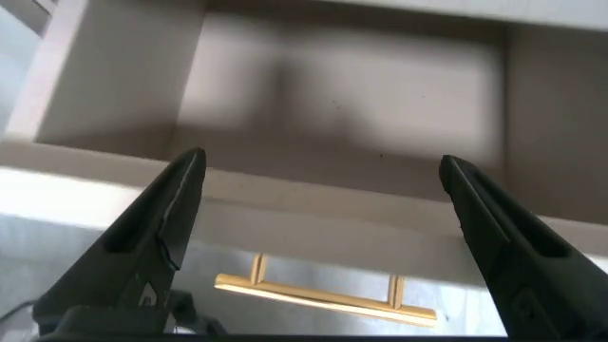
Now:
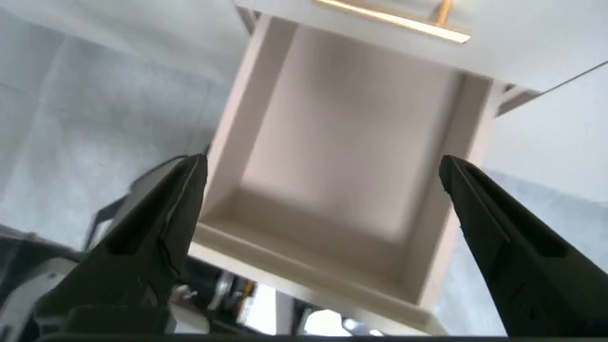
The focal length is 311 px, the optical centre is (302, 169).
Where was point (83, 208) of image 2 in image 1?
out of view
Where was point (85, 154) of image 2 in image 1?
out of view
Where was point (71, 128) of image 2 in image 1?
out of view
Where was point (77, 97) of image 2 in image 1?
out of view
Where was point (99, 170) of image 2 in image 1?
out of view
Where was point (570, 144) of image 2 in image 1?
out of view
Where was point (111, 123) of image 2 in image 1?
out of view
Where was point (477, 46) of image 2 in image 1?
out of view
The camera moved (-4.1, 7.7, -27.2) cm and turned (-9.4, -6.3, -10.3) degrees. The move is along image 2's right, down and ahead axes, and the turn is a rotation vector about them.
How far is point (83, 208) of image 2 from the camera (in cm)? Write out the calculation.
Same point in image 1: out of view, so can't triangulate
Depth by eye ≈ 98.5 cm
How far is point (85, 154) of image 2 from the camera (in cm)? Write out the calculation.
Same point in image 1: out of view, so can't triangulate
Depth by eye ≈ 99.1 cm
